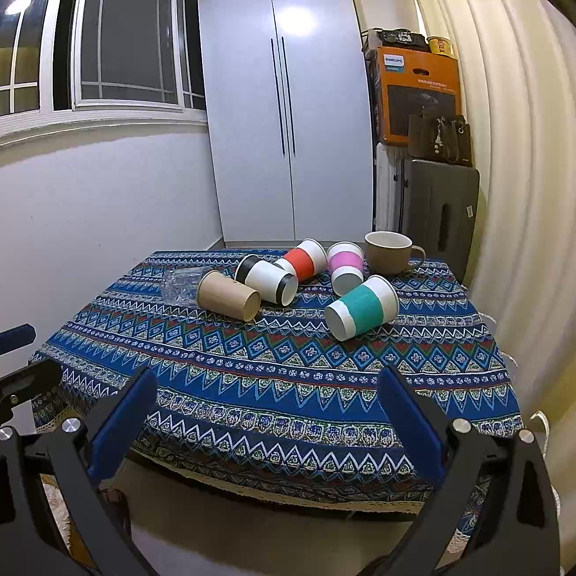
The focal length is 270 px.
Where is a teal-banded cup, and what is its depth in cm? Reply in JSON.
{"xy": [361, 307], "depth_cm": 33.9}
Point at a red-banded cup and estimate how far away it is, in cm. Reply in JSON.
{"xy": [302, 259], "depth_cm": 48.5}
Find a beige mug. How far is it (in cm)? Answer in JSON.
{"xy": [390, 252], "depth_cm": 46.7}
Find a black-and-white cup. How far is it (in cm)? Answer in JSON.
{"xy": [266, 278], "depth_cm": 43.6}
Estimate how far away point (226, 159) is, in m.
1.550
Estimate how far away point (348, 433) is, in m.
0.240
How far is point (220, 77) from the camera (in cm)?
125.9
